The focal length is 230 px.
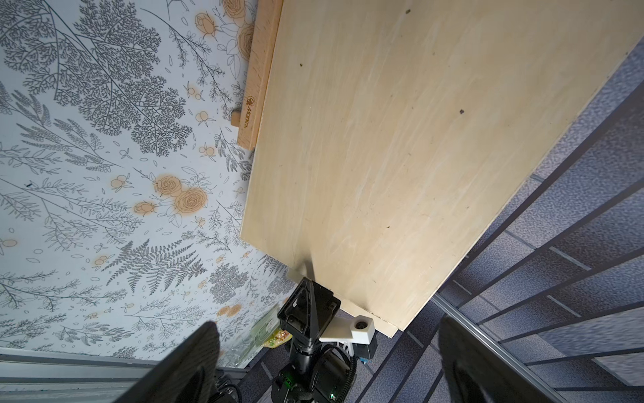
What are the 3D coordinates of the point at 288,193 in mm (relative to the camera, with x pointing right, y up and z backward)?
(-53, 9, -324)

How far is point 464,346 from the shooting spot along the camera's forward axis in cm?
7.4

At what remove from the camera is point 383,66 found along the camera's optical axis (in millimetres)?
224

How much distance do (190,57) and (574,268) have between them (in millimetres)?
796

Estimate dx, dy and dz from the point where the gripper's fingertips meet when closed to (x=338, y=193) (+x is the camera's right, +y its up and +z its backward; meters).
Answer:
(0.017, 0.058, -0.197)

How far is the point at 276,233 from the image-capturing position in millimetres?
362

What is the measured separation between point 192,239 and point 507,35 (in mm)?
453

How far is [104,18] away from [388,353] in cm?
110.4

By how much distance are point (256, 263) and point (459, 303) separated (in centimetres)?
83.9

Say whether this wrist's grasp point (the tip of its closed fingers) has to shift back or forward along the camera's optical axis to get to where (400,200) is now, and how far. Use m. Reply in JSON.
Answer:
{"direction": "forward", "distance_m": 0.168}

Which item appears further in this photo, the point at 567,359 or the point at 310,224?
the point at 567,359

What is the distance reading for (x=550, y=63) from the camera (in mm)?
178

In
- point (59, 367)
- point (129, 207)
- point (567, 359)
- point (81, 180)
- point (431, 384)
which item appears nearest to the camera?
point (81, 180)

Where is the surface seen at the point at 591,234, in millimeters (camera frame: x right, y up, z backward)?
(515, -62, -436)

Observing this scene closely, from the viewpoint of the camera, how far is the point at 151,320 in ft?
1.325

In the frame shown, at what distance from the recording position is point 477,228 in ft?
0.792

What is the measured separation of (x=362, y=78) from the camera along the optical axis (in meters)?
0.234

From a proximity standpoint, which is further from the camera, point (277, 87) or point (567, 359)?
point (567, 359)

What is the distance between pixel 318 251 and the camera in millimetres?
340

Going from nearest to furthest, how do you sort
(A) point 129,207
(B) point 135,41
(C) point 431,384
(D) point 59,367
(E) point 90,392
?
(B) point 135,41 < (A) point 129,207 < (D) point 59,367 < (E) point 90,392 < (C) point 431,384

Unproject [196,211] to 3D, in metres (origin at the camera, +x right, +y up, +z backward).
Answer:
(-0.200, -0.016, -0.350)

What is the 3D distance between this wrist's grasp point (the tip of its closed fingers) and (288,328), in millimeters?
274

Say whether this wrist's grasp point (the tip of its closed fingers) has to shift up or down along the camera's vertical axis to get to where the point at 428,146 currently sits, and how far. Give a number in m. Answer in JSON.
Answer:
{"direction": "up", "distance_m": 0.102}

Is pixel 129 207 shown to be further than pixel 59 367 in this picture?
No

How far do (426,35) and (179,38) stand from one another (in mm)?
241

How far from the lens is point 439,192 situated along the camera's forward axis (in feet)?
0.800

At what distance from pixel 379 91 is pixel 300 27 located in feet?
0.346
